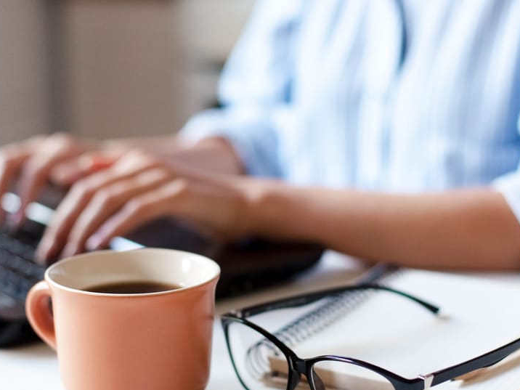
range the coffee mug at (128, 330) to the eyeglass frame at (393, 378) ... 12.3 centimetres
distance from the spiral notebook at (443, 340) to the eyeglasses at (338, 371) ... 7.4 centimetres
the coffee mug at (128, 330) depth ... 57.9 centimetres
the eyeglass frame at (393, 378) depth (from camera) ... 57.9 centimetres
more distant of the surface at (282, 94) / the eyeglasses ... the surface at (282, 94)
farther from viewpoint the surface at (516, 5) vs the surface at (139, 374) ... the surface at (516, 5)
distance camera to the spiral notebook ... 66.8 centimetres
